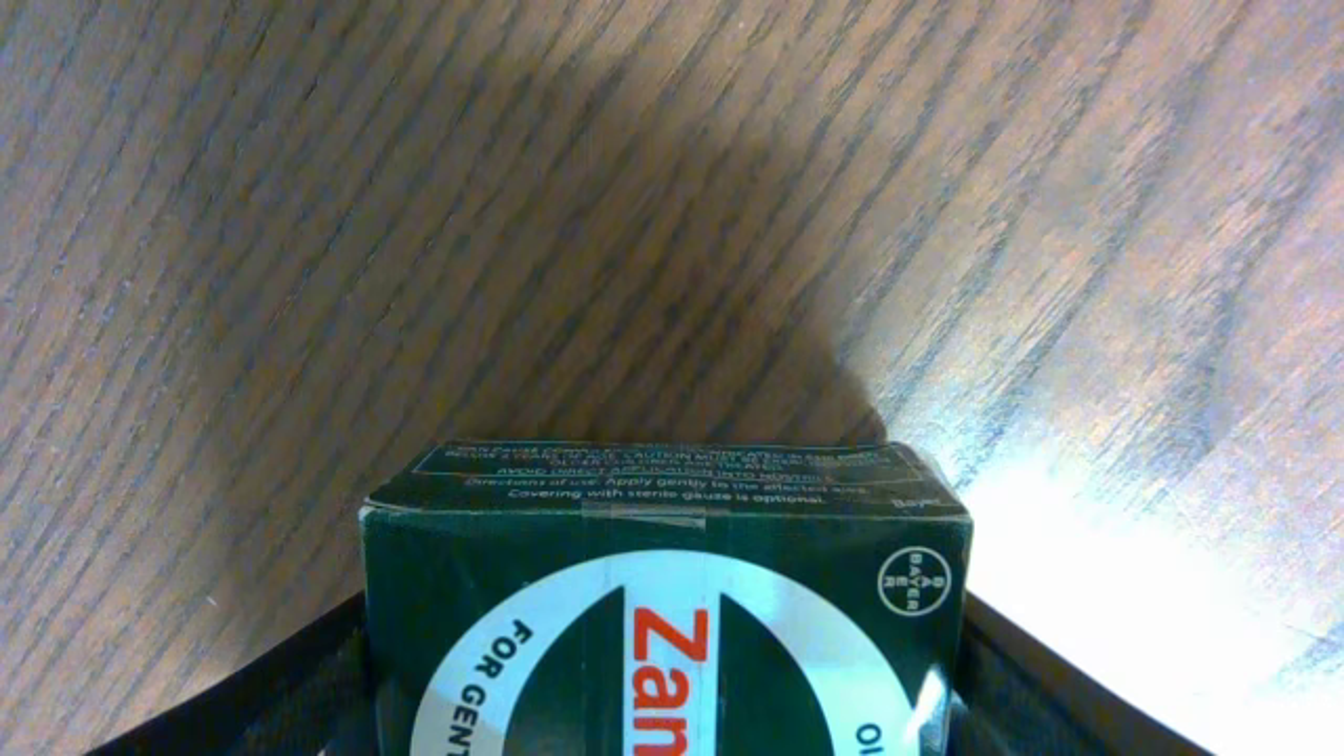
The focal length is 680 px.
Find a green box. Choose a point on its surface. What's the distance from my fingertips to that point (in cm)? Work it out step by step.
Where the fingertips would meet: at (664, 625), depth ≈ 9.5 cm
Green box: at (645, 599), depth ≈ 6.8 cm
Ahead = object depth - fingertip depth = 6.8 - 9.5 = -2.7 cm
Right of the fingertips ≈ -0.2 cm
Down from the fingertips ≈ -1.2 cm
Distance = √(ahead² + right² + down²) = √((-2.7)² + (-0.2)² + (-1.2)²) = 3.0 cm
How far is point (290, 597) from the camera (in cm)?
9.9
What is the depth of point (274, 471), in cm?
9.6
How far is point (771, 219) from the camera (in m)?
0.09
